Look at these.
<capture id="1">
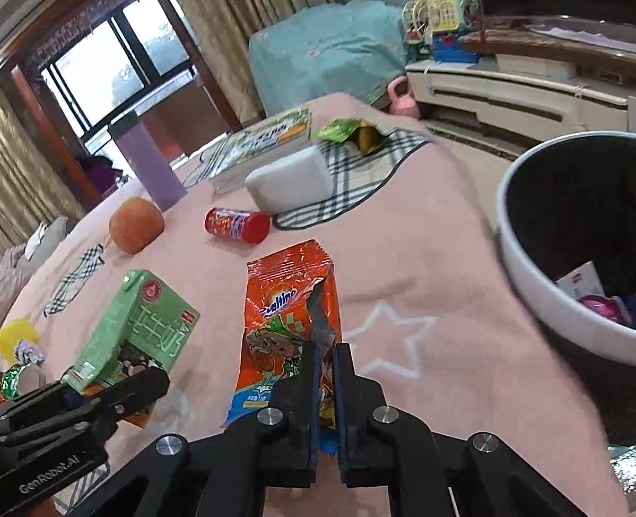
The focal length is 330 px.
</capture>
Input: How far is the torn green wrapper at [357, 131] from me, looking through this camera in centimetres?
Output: 33.0 cm
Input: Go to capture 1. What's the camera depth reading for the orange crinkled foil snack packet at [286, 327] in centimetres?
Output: 12.2 cm
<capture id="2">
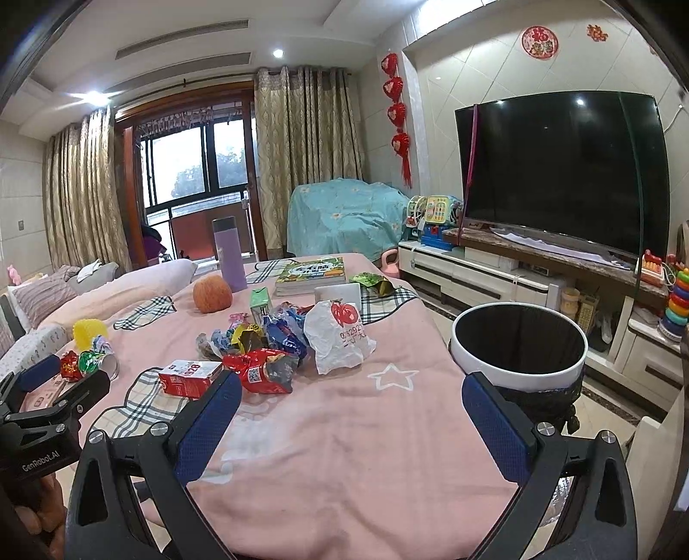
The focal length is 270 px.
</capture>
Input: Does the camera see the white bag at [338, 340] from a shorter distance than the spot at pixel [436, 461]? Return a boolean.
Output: false
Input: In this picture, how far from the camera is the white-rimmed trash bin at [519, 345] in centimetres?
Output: 38.4 cm
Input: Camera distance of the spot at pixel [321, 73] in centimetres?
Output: 210.8 cm
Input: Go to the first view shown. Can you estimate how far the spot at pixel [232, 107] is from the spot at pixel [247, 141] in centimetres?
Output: 206.4 cm
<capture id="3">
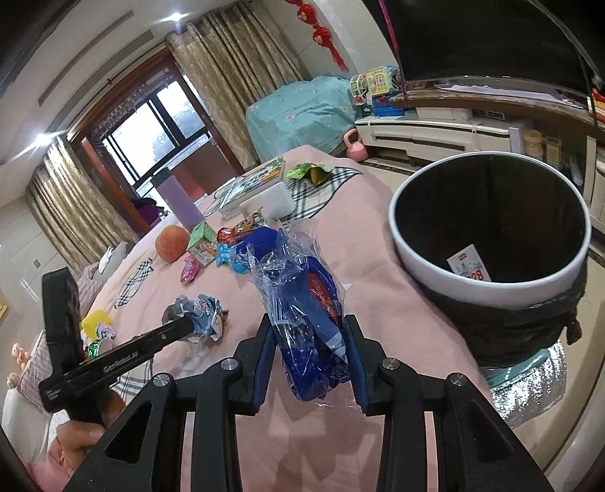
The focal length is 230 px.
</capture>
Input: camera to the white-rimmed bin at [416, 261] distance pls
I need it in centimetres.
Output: 15.0 cm
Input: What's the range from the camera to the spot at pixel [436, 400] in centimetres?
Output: 6.1 cm
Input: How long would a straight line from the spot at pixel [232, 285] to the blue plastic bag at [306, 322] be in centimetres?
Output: 21.8 cm
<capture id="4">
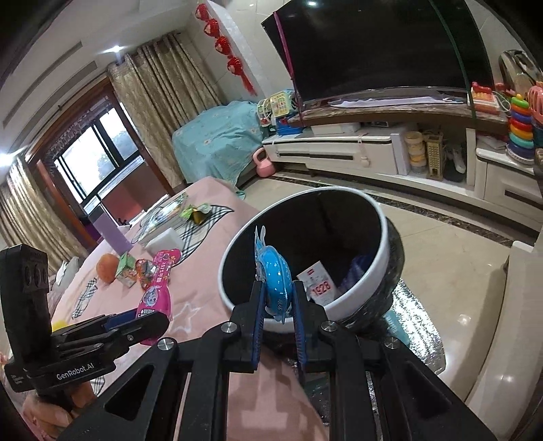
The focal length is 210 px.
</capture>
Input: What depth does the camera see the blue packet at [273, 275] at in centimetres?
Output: 11.2 cm
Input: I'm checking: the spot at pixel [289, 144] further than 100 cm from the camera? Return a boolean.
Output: true
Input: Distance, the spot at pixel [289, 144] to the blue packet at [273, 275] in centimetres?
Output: 145.7 cm
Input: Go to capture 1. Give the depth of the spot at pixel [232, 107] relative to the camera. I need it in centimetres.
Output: 227.6 cm
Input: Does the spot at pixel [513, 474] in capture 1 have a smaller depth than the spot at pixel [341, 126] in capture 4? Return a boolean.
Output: true
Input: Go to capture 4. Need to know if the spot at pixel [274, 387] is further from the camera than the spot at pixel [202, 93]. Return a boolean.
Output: false
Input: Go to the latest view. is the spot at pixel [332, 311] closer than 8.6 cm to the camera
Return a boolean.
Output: false
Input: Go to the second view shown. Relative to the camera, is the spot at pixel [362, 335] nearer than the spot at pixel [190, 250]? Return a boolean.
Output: true
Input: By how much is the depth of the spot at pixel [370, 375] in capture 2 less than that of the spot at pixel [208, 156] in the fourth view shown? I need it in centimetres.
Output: 128.5 cm
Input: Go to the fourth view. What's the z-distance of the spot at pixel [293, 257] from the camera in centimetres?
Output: 34.3 cm
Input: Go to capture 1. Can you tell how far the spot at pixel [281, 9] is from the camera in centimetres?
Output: 195.0 cm
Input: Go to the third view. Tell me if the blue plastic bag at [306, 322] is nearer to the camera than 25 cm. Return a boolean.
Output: true
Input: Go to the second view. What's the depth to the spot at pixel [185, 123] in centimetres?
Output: 228.9 cm
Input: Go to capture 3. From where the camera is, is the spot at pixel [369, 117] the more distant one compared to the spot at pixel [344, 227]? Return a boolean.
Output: true
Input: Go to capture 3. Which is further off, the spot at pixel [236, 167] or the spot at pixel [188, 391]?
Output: the spot at pixel [236, 167]
